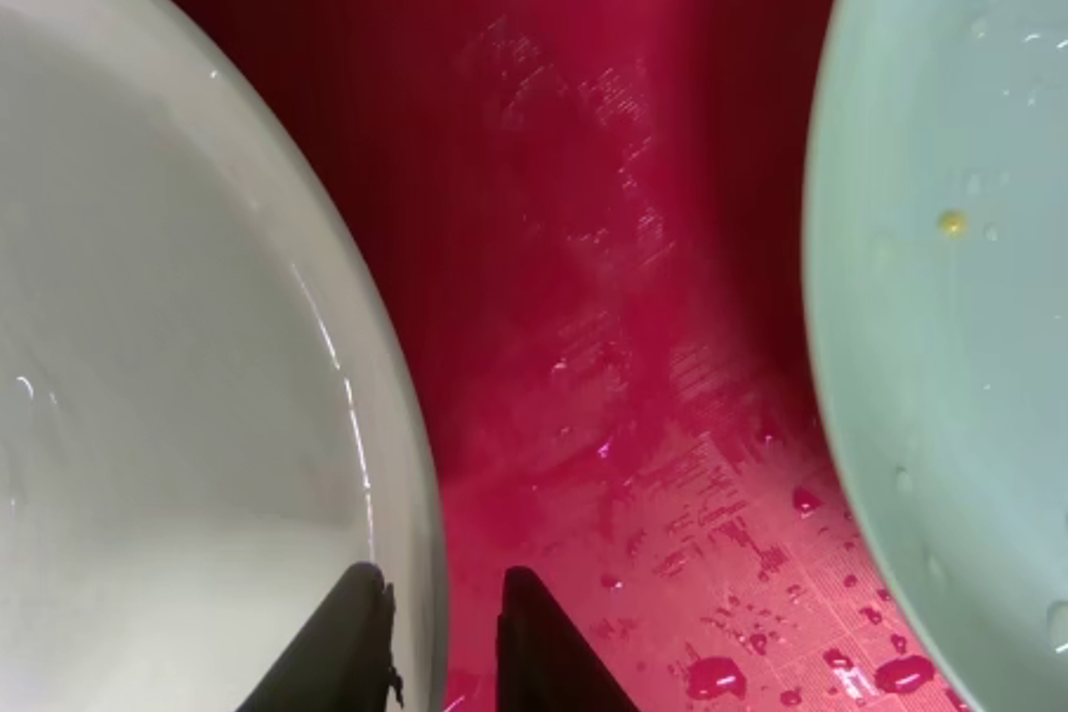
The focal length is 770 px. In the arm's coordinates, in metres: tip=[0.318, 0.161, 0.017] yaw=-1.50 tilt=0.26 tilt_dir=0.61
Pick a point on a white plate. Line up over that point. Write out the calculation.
White plate: pixel (1005, 109)
Spot straight below the gripper: (451, 539)
Error right in the image ~ 0.065 m
Error up in the image ~ 0.061 m
Image right, in the arm's axes = (cos(yaw), sin(yaw)) = (cos(-1.50), sin(-1.50)) = (0.071, -0.997)
Image up, in the arm's axes = (-sin(yaw), cos(yaw)) = (0.997, 0.071)
Move = error right * image right + error up * image up = 0.065 * (0.071, -0.997) + 0.061 * (0.997, 0.071) = (0.065, -0.060) m
Target = tip + move = (0.318, 0.161) + (0.065, -0.060) = (0.383, 0.101) m
Length of the move = sqrt(0.065**2 + (-0.060)**2) = 0.088 m
Already lined up (within 0.02 m)? 0.088 >= 0.02, so no
